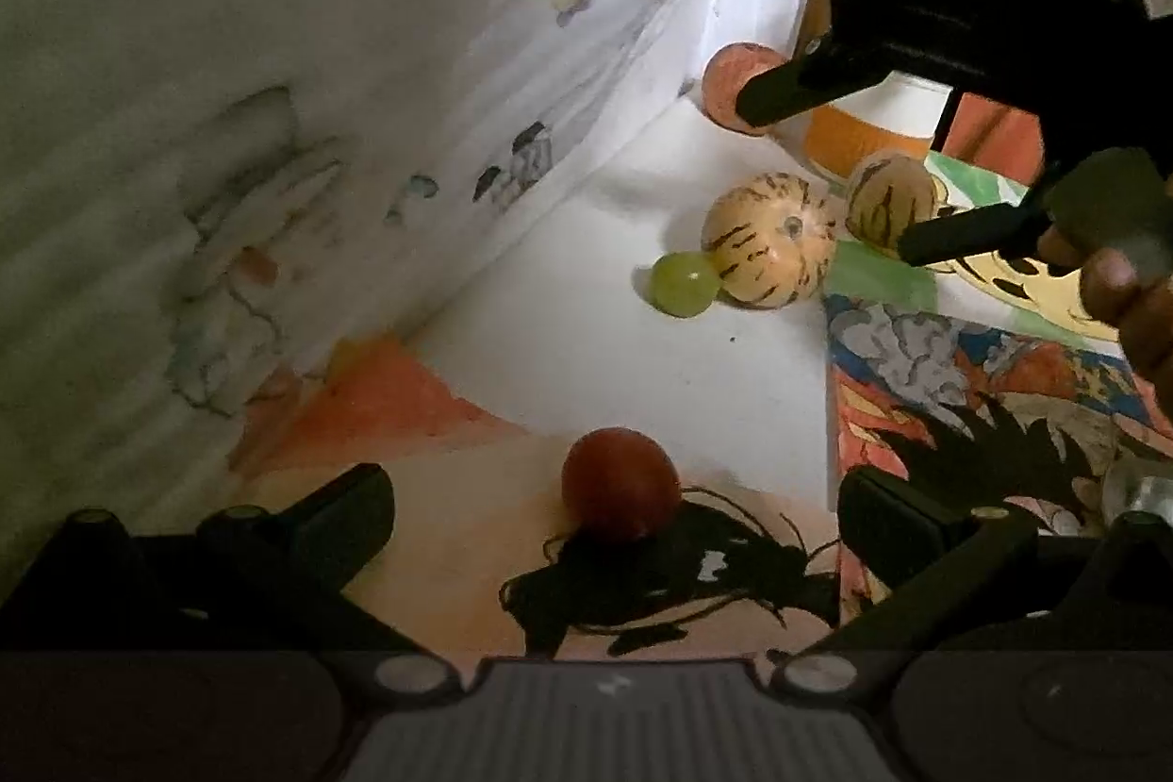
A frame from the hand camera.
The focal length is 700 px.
Suppose a radar at the camera lens pinged once. Would the echo off the striped yellow melon-like fruit at (768, 243) arrive before the echo off the small red fruit at (619, 483)?
Answer:
No.
Sliding a ruler held flat across the picture from its bottom edge upward, which of the green grape at (685, 282) or the small red fruit at (619, 483) does the ruler reach first?
Answer:
The small red fruit.
